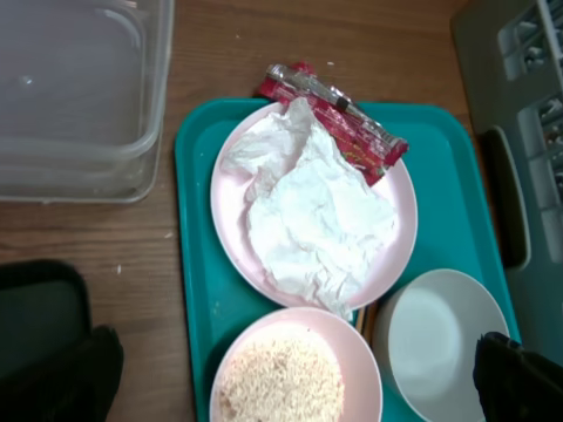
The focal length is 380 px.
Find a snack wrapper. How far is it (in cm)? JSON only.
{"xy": [332, 108], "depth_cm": 31.8}
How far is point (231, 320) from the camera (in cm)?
29.3
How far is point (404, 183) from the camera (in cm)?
35.4
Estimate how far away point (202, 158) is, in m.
0.315
